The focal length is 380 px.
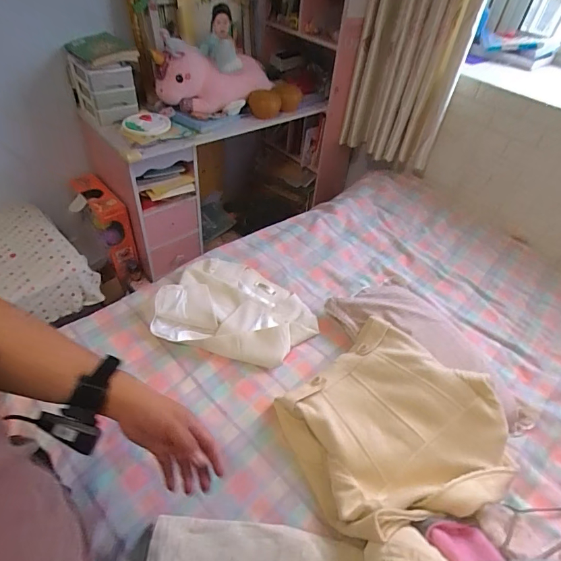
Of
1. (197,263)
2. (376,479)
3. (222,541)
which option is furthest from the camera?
(197,263)

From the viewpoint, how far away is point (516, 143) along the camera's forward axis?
146.2cm

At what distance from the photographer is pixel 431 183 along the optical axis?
5.601 ft

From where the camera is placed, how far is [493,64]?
168.7 cm

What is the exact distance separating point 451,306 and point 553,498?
55.9 cm

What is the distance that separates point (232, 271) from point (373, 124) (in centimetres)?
113.1

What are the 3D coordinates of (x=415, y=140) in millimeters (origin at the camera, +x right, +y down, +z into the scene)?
(596, -620, 1671)

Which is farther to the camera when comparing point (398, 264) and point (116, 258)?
point (116, 258)

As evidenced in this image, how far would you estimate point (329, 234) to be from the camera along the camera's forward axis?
1.431 m

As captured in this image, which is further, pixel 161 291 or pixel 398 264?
pixel 398 264

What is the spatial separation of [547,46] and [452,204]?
2.662 feet

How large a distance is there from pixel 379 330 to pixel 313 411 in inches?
11.42

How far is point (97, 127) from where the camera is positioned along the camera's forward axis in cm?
142.9

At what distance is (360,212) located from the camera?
1583mm

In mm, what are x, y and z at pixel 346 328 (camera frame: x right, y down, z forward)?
(188, 138, 1081)

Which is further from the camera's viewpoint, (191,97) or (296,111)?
(296,111)

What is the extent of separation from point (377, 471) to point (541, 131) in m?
1.357

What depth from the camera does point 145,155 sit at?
1368 millimetres

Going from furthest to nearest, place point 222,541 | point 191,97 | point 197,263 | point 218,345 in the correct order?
point 191,97
point 197,263
point 218,345
point 222,541

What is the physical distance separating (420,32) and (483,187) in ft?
2.171

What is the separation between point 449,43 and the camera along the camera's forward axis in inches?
55.17

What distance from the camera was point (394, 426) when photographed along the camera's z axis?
0.851 meters

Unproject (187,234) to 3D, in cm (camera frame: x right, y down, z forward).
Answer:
(-43.0, -20.9, 173.6)
